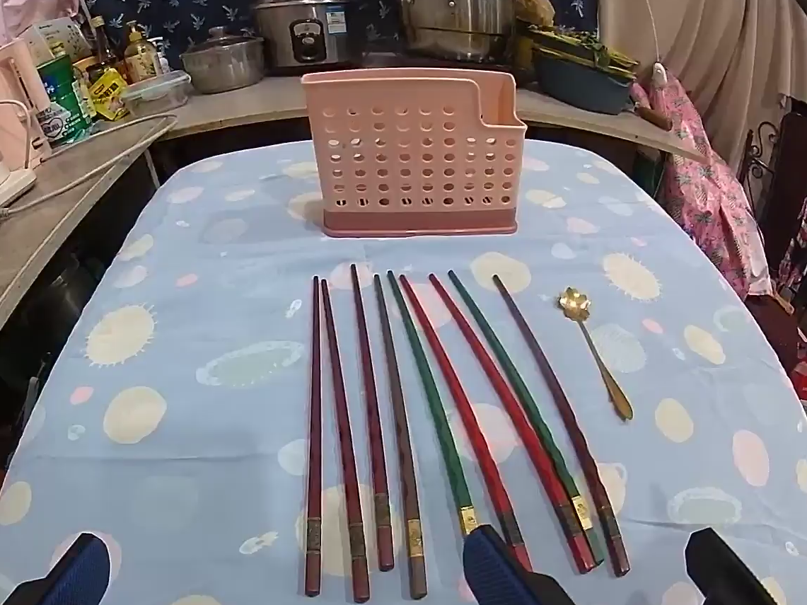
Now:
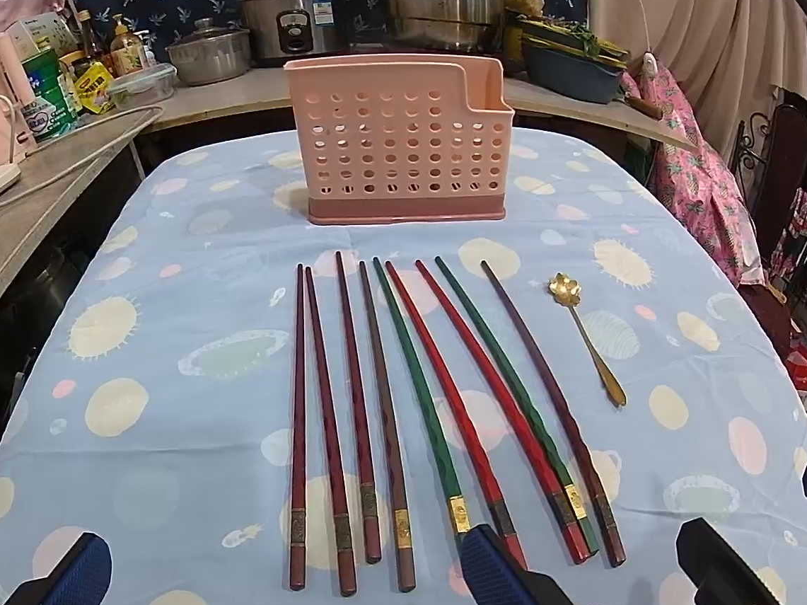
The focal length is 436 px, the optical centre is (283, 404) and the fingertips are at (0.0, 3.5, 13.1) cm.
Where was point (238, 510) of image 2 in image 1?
[252, 516]
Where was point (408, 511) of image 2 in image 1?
[420, 520]
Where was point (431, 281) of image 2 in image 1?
[444, 294]
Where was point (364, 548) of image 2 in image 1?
[377, 556]
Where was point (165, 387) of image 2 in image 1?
[182, 395]
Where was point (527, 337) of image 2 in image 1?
[537, 351]
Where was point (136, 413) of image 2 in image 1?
[155, 421]
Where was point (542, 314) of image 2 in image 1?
[552, 328]
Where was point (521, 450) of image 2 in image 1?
[530, 462]
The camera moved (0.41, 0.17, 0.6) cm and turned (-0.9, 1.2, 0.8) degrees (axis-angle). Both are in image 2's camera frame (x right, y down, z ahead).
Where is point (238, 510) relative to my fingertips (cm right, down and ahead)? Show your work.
Match in image 1: (252, 516)
Lens distortion: small
With the camera's turn undone = (252, 516) rotated by (0.9, -1.2, -0.8) degrees = (244, 509)
Disparity in x = 244 − 238 = 6 px, too small to triangulate
Depth by eye ≈ 22.0 cm
Right of the camera ≈ -2.3 cm
Down from the camera ≈ 5.5 cm
From the fingertips = (right, down, depth) − fingertips = (-2.3, 5.5, 22.0) − (0.0, 3.5, 13.1) = (-2.3, 2.0, 8.9) cm
Is that point where the fingertips would close? no
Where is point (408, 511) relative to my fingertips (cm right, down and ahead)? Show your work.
Match in image 1: (420, 520)
Lens distortion: small
With the camera's turn undone = (420, 520) rotated by (0.9, -1.2, -0.8) degrees = (411, 510)
Disparity in x = 411 − 408 = 3 px, too small to triangulate
Depth by eye ≈ 20.2 cm
Right of the camera ≈ 6.1 cm
Down from the camera ≈ 5.2 cm
From the fingertips = (right, down, depth) − fingertips = (6.1, 5.2, 20.2) − (0.0, 3.5, 13.1) = (6.1, 1.7, 7.1) cm
Is that point where the fingertips would close? no
